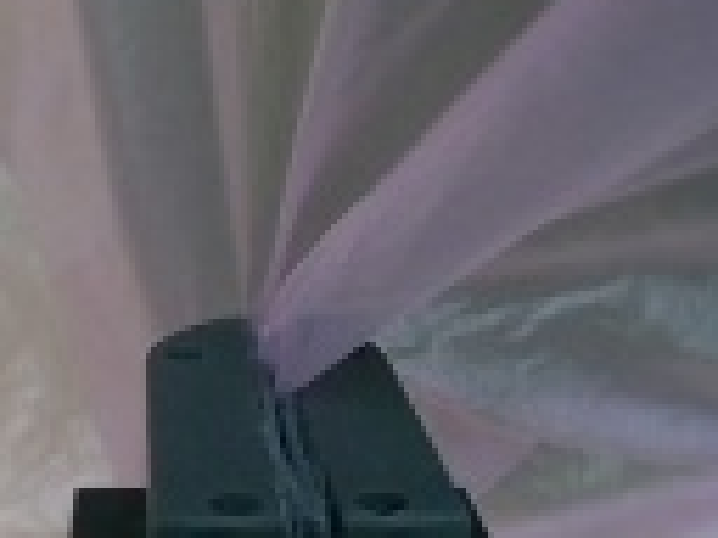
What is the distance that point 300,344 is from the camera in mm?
122

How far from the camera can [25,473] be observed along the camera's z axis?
170 millimetres

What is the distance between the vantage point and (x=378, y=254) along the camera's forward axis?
4.96 inches

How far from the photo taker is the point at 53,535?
0.167m

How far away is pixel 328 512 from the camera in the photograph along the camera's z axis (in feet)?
0.291
